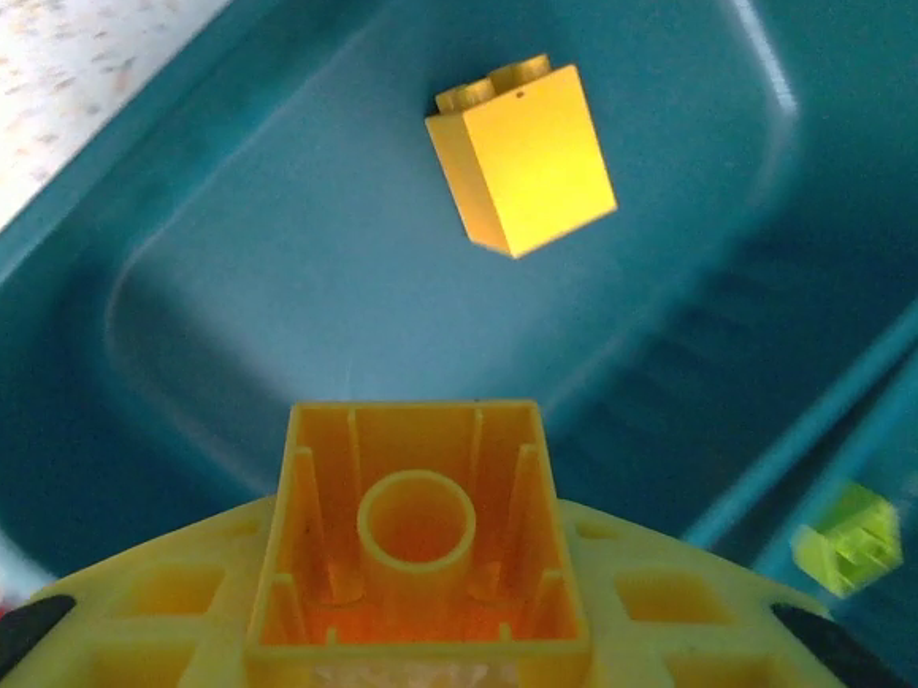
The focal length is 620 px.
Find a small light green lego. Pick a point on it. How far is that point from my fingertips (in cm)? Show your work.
Where the fingertips would meet: at (418, 533), depth ~ 9.3 cm
Small light green lego: at (849, 549), depth ~ 24.3 cm
Ahead = object depth - fingertip depth = 24.3 - 9.3 = 15.0 cm
Right of the fingertips ~ 17.4 cm
Down from the fingertips ~ 6.3 cm
Straight-line distance = sqrt(ahead**2 + right**2 + down**2) = sqrt(15.0**2 + 17.4**2 + 6.3**2) = 23.8 cm
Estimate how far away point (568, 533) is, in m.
0.07
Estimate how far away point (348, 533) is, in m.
0.08
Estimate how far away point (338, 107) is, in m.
0.17
